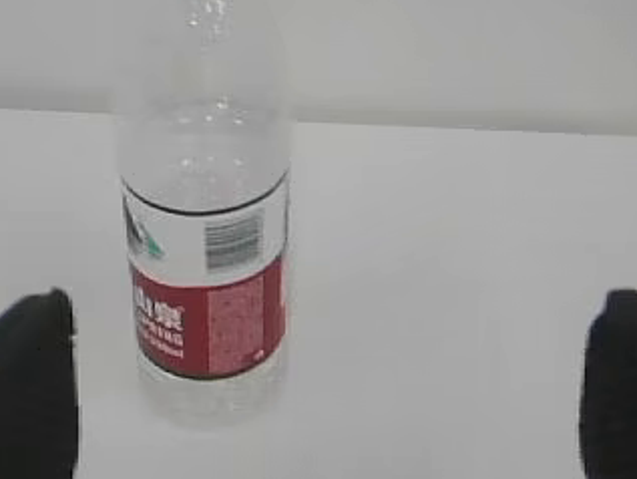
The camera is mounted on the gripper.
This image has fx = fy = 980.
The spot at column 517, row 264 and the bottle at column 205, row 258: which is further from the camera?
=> The spot at column 517, row 264
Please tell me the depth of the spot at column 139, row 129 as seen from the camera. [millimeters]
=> Around 330 mm
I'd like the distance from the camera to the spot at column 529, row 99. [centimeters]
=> Around 59.2 cm
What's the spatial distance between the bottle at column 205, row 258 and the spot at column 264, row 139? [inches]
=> Around 2.0 in
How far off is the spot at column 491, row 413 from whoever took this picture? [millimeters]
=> Around 439 mm
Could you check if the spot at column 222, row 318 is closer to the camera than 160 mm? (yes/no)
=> No
